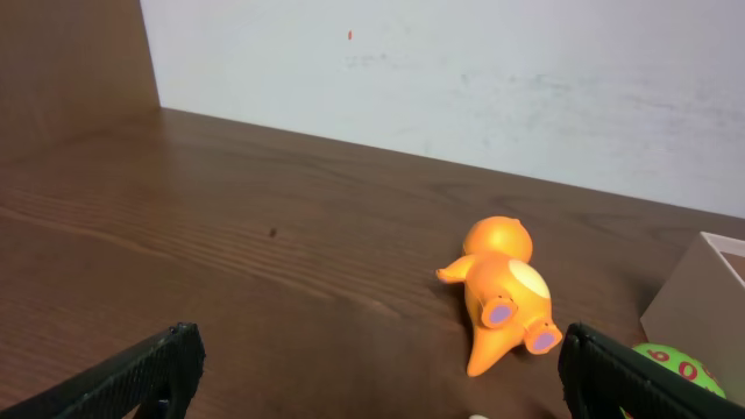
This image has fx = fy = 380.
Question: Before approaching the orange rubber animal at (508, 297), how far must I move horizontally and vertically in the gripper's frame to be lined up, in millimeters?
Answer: Right by 95 millimeters, down by 101 millimeters.

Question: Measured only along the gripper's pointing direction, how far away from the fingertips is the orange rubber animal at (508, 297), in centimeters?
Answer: Approximately 14.3 centimeters.

